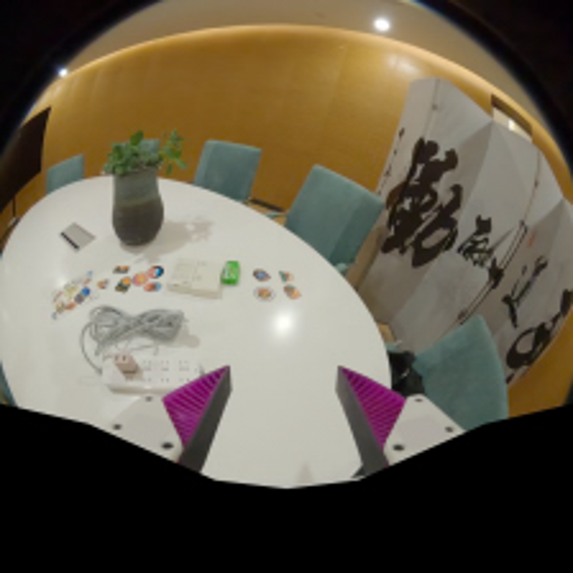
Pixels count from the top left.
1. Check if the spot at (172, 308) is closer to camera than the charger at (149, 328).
No
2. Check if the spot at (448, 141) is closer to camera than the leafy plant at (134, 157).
No
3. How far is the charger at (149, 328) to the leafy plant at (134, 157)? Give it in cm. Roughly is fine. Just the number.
50
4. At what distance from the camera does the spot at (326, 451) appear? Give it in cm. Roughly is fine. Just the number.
36
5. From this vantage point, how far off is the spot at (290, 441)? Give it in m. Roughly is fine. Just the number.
0.36
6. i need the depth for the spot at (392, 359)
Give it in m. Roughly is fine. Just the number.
0.72
